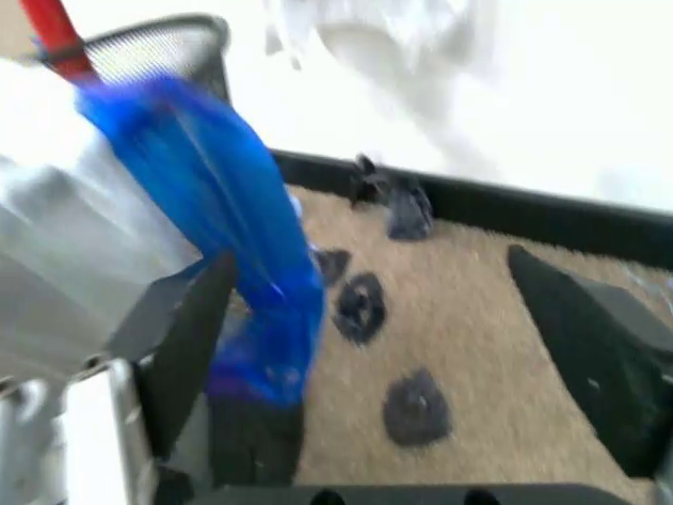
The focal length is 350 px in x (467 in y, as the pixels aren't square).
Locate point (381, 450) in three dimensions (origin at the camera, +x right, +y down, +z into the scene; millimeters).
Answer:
(42, 140, 327)

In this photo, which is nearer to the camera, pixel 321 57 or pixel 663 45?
pixel 663 45

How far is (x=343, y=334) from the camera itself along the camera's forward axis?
1.356 feet

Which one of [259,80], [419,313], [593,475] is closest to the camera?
[593,475]

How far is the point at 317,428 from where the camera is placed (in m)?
0.35

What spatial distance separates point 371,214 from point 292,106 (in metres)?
0.18

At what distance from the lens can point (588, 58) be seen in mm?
317

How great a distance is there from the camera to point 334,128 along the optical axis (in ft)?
1.72

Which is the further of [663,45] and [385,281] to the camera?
[385,281]

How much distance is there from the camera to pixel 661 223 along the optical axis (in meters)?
0.34

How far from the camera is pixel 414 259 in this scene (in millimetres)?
462

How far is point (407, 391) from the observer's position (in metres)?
0.35

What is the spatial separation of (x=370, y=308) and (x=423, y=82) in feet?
0.69

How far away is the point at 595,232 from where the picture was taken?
377 mm

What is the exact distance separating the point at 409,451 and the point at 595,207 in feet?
0.91

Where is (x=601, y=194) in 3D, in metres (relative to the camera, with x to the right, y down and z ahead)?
(0.280, -0.046, 0.364)

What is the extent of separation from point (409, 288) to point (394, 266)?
3.8 centimetres

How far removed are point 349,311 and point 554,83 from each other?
28.3cm

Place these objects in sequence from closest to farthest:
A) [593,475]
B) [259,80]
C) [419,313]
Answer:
[593,475] < [419,313] < [259,80]

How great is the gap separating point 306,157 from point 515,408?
411 mm

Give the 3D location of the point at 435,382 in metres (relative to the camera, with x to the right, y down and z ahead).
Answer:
(0.101, 0.099, 0.351)

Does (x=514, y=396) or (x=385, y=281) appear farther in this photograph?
(x=385, y=281)

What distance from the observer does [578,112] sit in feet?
1.12
